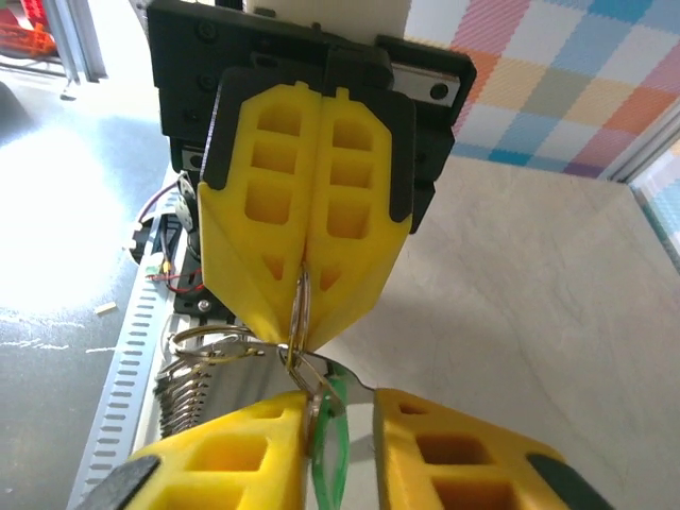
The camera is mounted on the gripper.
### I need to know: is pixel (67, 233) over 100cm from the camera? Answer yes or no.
No

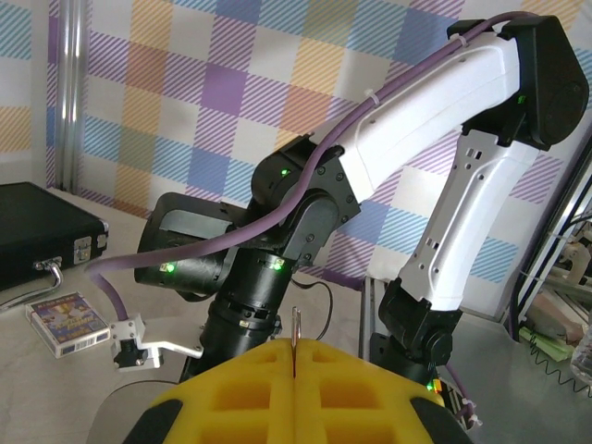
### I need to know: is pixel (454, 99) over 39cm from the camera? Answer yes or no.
No

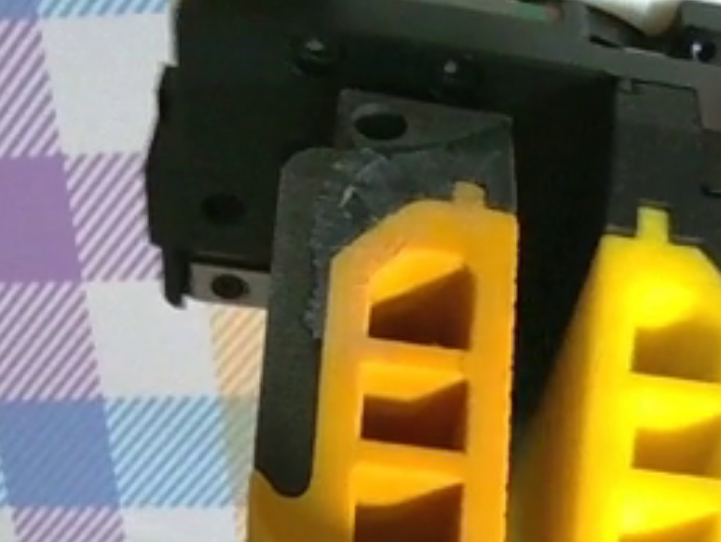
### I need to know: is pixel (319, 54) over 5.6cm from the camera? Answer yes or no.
Yes

